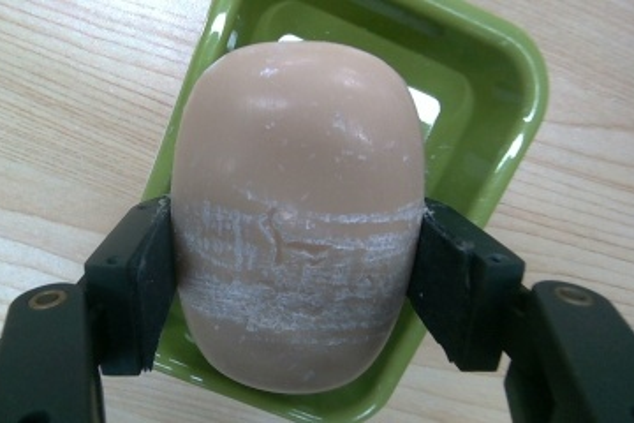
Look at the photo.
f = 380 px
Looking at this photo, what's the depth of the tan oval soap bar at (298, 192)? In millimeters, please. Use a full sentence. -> The distance between the lens and the tan oval soap bar at (298, 192) is 77 mm.
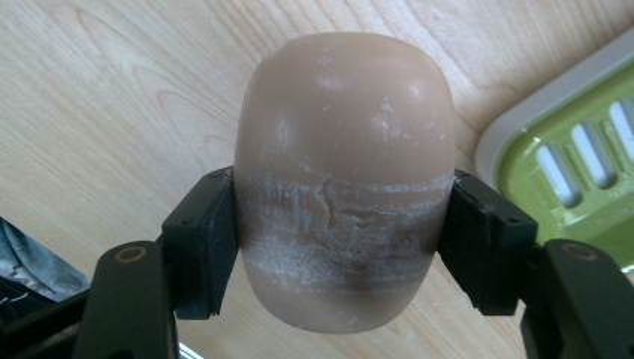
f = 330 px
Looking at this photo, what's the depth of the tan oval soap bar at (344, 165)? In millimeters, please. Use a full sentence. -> The distance between the lens and the tan oval soap bar at (344, 165) is 74 mm.
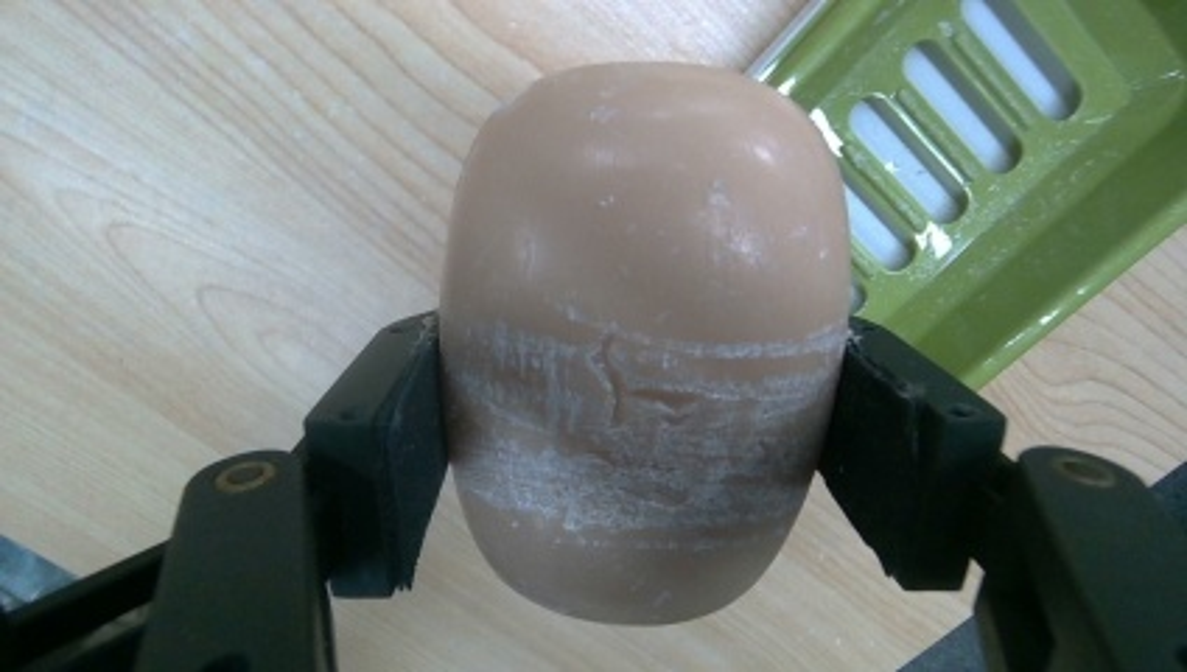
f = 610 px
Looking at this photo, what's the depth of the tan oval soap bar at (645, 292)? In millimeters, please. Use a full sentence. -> The distance between the lens and the tan oval soap bar at (645, 292) is 74 mm.
